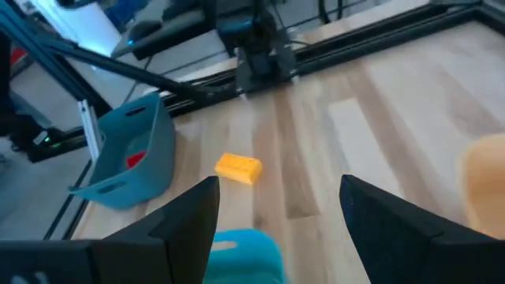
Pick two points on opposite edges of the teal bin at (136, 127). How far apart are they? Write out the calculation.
True span ≈ 21.8 cm
Opposite edges: (112, 207), (157, 94)
Span in the image = √((157 − 112)² + (207 − 94)²) = 122 px
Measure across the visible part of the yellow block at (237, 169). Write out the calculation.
True span ≈ 3.5 cm
Opposite edges: (234, 180), (241, 156)
Span in the image = √((241 − 234)² + (180 − 156)²) = 25 px
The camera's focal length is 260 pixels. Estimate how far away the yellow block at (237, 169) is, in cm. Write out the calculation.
Distance from the camera = focal length × true span ÷ span in the image = 260 × 3.5 ÷ 25 = 36.4 cm
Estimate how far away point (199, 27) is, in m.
0.826
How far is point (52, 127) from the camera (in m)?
0.667
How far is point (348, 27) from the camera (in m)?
0.537
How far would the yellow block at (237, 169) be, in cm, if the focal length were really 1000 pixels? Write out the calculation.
Distance from the camera = focal length × true span ÷ span in the image = 1000 × 3.5 ÷ 25 = 140.0 cm
